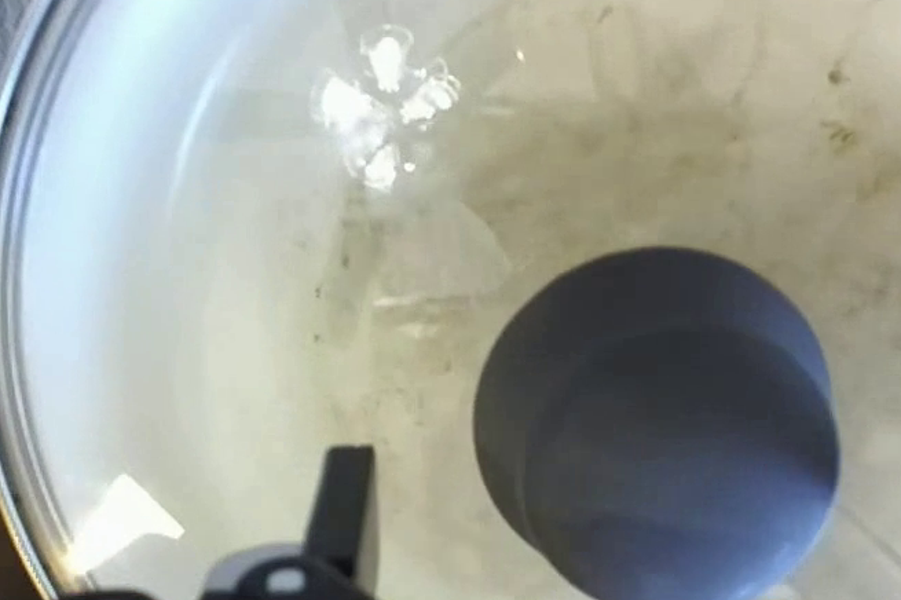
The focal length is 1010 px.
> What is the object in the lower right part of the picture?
a round knob
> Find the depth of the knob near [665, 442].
about 162 millimetres
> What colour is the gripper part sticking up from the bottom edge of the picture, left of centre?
The gripper part is mostly black.
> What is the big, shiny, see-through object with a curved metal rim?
a glass lid
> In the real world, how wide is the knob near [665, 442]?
about 64 millimetres
